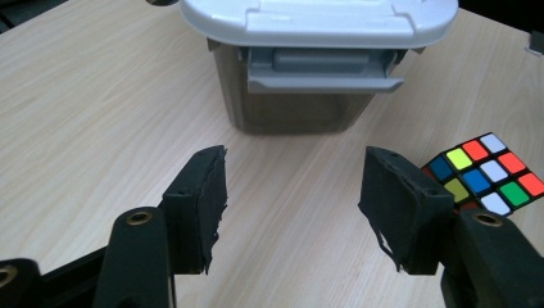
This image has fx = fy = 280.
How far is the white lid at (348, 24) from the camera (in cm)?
15.8
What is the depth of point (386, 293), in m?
0.205
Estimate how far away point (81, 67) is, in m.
0.299
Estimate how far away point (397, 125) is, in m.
0.288
